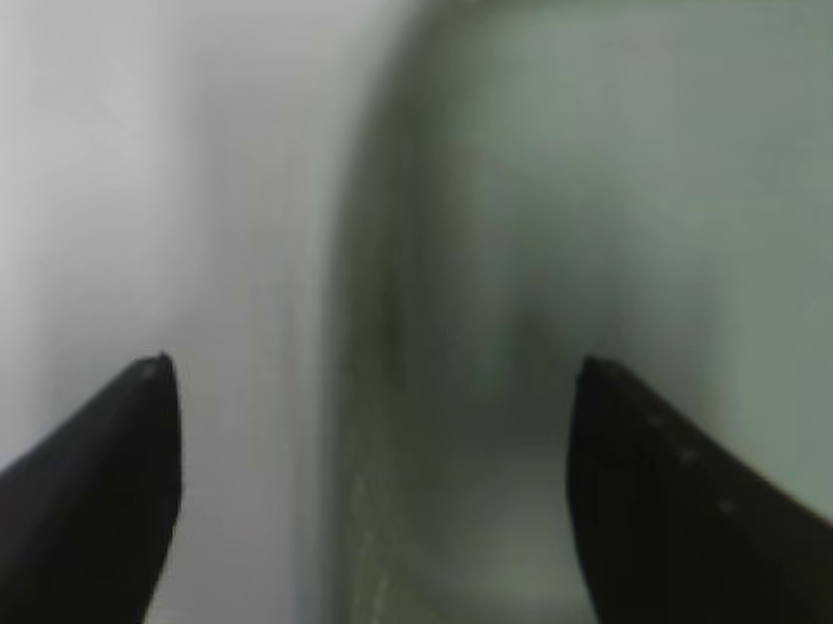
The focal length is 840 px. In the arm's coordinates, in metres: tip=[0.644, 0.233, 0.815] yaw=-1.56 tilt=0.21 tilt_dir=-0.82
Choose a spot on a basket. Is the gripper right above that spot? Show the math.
Basket: pixel (632, 190)
Spot straight below the gripper: (340, 328)
Error right in the picture ≈ 0.050 m
Error up in the picture ≈ 0.027 m
Picture right, in the arm's axes = (cos(yaw), sin(yaw)) = (cos(-1.56), sin(-1.56)) = (0.011, -1.000)
Picture up, in the arm's axes = (-sin(yaw), cos(yaw)) = (1.000, 0.011)
Move = error right × picture right + error up × picture up = 0.050 × (0.011, -1.000) + 0.027 × (1.000, 0.011) = (0.028, -0.050) m
Goal = tip + move = (0.644, 0.233) + (0.028, -0.050) = (0.672, 0.183) m
Length of the move = √(0.028² + (-0.050)²) = 0.057 m
Lined up (within 0.02 m)? 0.057 ≥ 0.02, so no
